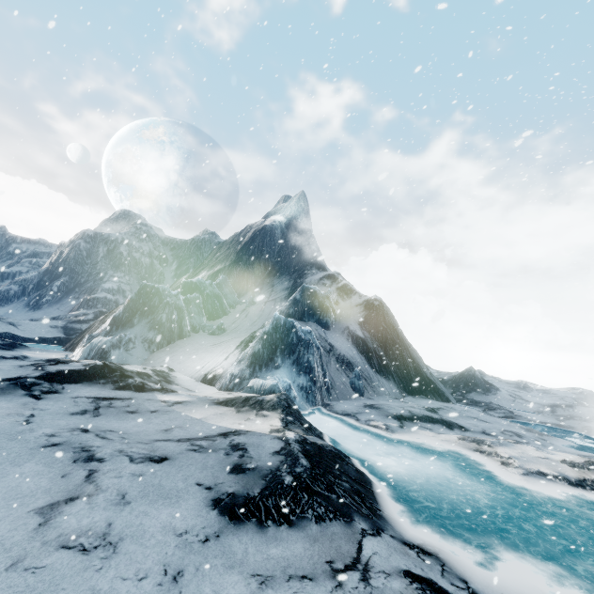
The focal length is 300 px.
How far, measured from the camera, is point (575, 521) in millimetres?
8940

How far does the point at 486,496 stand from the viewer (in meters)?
9.95

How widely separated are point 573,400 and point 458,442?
42186mm

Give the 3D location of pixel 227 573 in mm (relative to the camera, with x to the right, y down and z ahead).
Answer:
(-1077, 4320, 4669)

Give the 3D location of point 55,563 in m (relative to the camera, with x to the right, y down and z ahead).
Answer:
(-3.42, 3.78, 4.26)

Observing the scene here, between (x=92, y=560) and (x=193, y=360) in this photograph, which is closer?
(x=92, y=560)

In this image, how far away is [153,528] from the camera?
5293 mm

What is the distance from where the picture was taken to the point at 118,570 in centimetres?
433

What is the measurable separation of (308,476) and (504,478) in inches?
351

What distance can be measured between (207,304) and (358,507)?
31580mm

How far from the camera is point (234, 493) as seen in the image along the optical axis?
6.57m

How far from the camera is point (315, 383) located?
68.6ft

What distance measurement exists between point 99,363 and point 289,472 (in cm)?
1290

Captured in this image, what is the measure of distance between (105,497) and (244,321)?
93.6 ft

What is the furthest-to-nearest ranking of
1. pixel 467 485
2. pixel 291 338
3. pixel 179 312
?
pixel 179 312, pixel 291 338, pixel 467 485

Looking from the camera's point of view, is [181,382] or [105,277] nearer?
[181,382]

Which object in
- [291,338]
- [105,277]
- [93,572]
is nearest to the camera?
[93,572]

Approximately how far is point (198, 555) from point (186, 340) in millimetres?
24707

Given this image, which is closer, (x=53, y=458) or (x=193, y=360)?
(x=53, y=458)

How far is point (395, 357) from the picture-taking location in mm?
30677

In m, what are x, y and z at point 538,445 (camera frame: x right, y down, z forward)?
(13.45, 8.27, 16.64)

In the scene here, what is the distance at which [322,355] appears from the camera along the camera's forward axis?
2436cm

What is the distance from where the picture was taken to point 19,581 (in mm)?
3943
